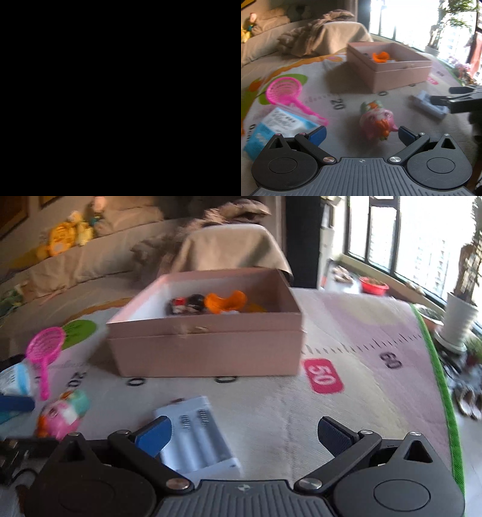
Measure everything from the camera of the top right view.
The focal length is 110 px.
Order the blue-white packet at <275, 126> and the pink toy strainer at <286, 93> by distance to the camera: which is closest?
Should be the blue-white packet.
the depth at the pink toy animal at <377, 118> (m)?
Looks like 0.132 meters.
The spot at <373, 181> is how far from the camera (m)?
The camera is 0.043 meters from the spot at <373, 181>.
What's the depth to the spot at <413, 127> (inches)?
Roughly 6.9 inches.
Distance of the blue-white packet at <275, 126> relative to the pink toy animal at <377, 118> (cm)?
I get 13.0 centimeters.
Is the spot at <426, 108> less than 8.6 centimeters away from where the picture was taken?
nope
